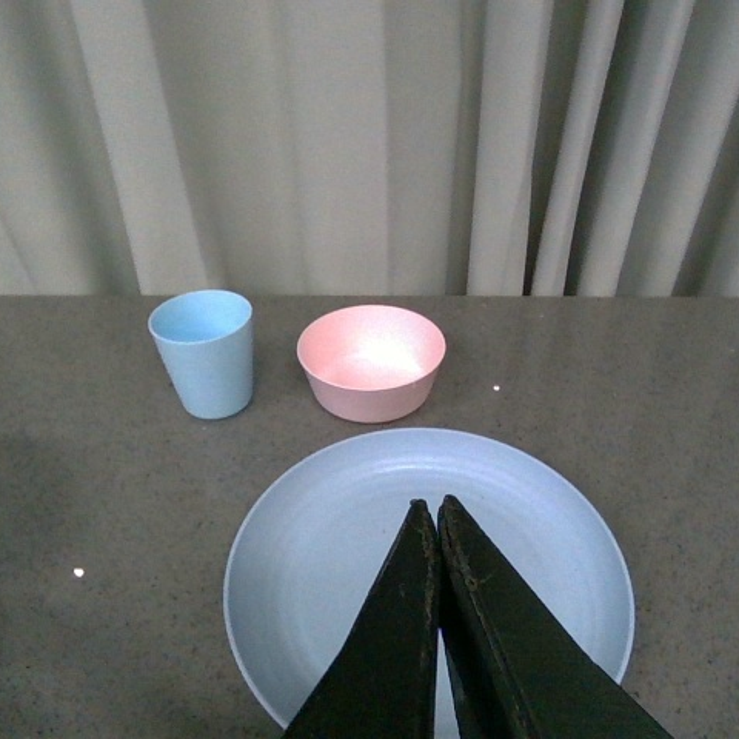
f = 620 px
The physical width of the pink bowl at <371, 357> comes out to 0.111 metres.
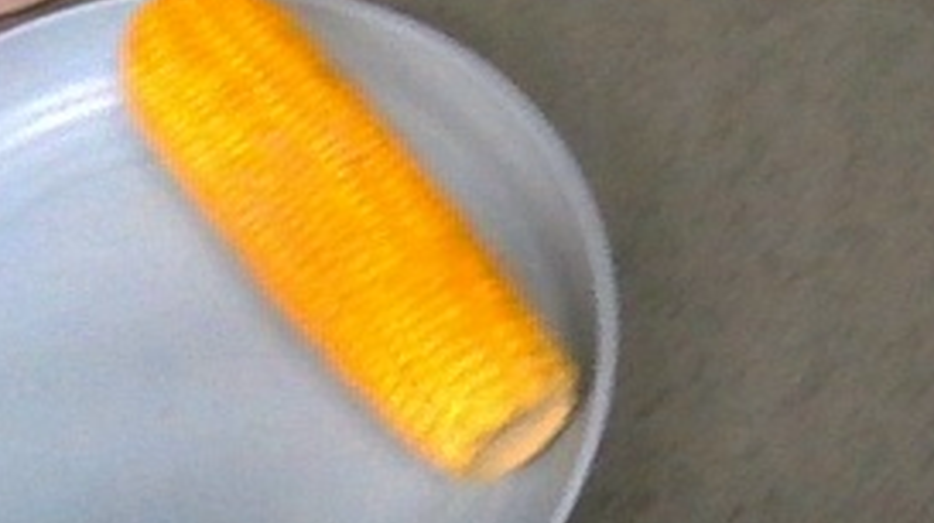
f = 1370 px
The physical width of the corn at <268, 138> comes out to 0.047 metres.
